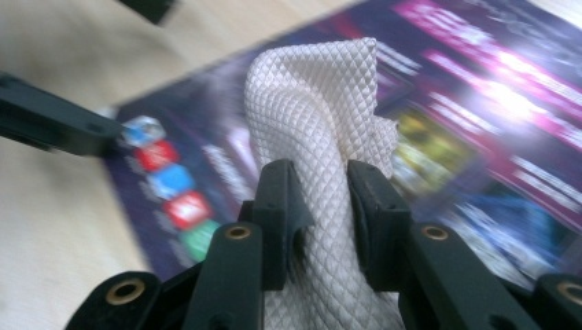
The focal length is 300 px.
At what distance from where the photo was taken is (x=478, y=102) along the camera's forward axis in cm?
14.4

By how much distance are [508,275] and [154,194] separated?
131mm

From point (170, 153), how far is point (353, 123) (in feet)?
0.24

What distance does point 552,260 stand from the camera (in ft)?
0.35

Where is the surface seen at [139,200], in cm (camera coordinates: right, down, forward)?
(-5.6, 1.3, 11.0)

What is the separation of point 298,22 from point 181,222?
138mm

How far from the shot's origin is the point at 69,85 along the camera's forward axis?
151mm

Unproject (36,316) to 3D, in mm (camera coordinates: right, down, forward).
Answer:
(-85, 51, 100)

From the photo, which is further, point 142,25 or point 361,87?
point 142,25

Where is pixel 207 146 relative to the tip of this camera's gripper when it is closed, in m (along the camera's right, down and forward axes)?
(-0.043, -0.014, 0.011)

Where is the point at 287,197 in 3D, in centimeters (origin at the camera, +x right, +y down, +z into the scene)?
(-0.1, 0.8, 7.7)

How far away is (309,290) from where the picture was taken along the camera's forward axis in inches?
2.99

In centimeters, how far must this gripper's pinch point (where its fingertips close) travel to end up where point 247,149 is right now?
3.1

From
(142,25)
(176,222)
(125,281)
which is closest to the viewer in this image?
(125,281)

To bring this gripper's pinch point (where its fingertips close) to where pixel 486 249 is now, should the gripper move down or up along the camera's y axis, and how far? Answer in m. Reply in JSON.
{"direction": "down", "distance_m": 0.024}

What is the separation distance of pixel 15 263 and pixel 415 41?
0.21 metres

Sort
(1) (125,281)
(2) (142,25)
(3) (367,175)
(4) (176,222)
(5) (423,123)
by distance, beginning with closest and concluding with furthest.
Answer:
(1) (125,281)
(3) (367,175)
(4) (176,222)
(5) (423,123)
(2) (142,25)

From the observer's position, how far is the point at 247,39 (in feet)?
0.57

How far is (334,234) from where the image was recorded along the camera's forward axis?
77 millimetres

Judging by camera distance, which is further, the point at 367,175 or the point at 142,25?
the point at 142,25

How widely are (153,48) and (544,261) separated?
0.20 meters

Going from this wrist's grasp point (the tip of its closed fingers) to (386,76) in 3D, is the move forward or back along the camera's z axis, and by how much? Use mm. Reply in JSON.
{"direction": "forward", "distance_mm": 37}

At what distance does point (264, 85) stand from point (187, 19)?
11.0 cm

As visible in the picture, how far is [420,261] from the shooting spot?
6.0 cm

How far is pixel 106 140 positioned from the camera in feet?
0.37

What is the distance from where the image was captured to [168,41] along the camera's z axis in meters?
0.17
